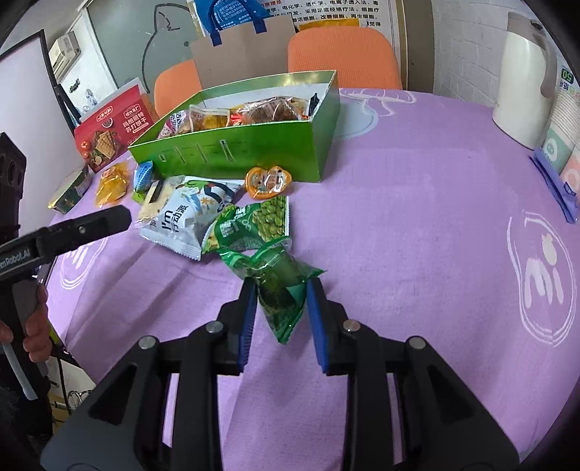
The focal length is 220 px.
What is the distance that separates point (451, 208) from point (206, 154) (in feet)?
0.849

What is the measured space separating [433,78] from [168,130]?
43.20 inches

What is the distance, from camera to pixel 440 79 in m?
0.597

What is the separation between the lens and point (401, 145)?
0.760ft

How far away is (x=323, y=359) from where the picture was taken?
6.6 centimetres

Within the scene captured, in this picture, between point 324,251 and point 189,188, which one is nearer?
point 324,251

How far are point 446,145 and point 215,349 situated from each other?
32.0 centimetres

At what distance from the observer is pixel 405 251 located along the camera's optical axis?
0.490ft

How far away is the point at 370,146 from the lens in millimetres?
240

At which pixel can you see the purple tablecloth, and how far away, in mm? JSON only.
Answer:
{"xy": [399, 225], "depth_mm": 165}

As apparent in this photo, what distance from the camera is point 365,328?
73 millimetres

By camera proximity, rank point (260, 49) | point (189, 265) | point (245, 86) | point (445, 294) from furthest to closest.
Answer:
point (260, 49) > point (245, 86) > point (189, 265) > point (445, 294)

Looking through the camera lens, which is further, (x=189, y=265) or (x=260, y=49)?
(x=260, y=49)

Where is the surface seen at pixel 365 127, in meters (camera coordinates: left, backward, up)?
(-0.119, -0.270, 0.138)

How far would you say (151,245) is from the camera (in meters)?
0.213

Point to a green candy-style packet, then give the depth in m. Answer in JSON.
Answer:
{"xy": [279, 286], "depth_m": 0.119}

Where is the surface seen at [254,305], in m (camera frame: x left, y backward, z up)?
(0.013, -0.105, -0.039)

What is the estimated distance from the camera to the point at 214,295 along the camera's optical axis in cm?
16.2

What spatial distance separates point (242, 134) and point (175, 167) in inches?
4.92
